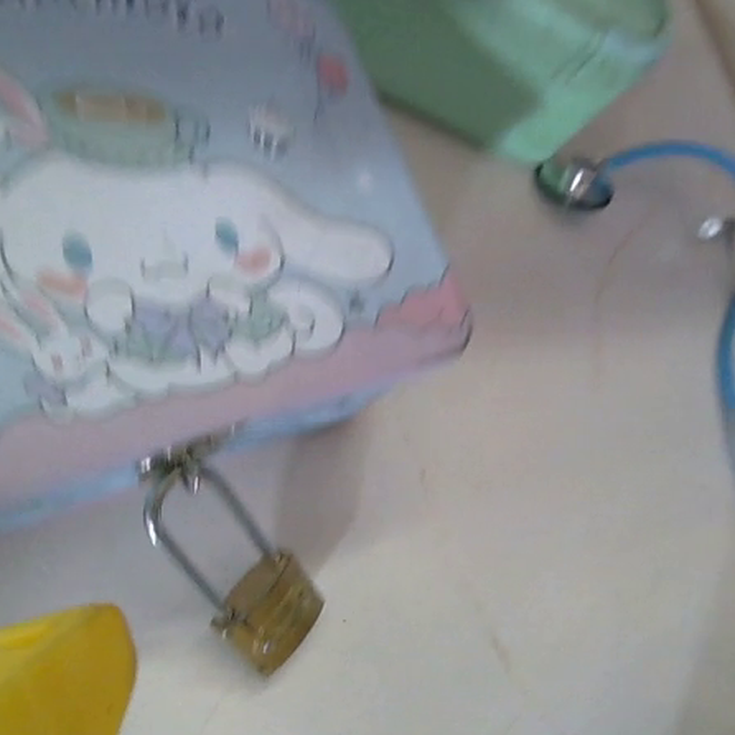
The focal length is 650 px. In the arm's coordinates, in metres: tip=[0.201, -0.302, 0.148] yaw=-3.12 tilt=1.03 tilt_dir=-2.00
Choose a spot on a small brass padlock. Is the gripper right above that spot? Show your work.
Small brass padlock: pixel (271, 610)
Spot straight below the gripper: (188, 666)
Offset right in the picture ~ 0.016 m
Offset up in the picture ~ 0.015 m
Picture right, in the arm's axes = (cos(yaw), sin(yaw)) = (cos(-3.12), sin(-3.12)) = (-1.000, -0.022)
Picture up, in the arm's axes = (-sin(yaw), cos(yaw)) = (0.022, -1.000)
Move = offset right * picture right + offset up * picture up = 0.016 * (-1.000, -0.022) + 0.015 * (0.022, -1.000) = (-0.016, -0.015) m
New position = tip + move = (0.201, -0.302) + (-0.016, -0.015) = (0.185, -0.317) m
Length of the move = sqrt((-0.016)**2 + (-0.015)**2) = 0.022 m
Lined up (within 0.02 m)? 0.022 >= 0.02, so no
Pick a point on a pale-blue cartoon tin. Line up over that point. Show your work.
Pale-blue cartoon tin: pixel (119, 248)
Spot straight below the gripper: (188, 666)
Offset right in the picture ~ -0.048 m
Offset up in the picture ~ 0.084 m
Picture right, in the arm's axes = (cos(yaw), sin(yaw)) = (cos(-3.12), sin(-3.12)) = (-1.000, -0.022)
Picture up, in the arm's axes = (-sin(yaw), cos(yaw)) = (0.022, -1.000)
Move = offset right * picture right + offset up * picture up = -0.048 * (-1.000, -0.022) + 0.084 * (0.022, -1.000) = (0.050, -0.083) m
New position = tip + move = (0.201, -0.302) + (0.050, -0.083) = (0.251, -0.385) m
Length of the move = sqrt(0.050**2 + (-0.083)**2) = 0.097 m
Lined up before moving (within 0.02 m)? 0.097 >= 0.02, so no
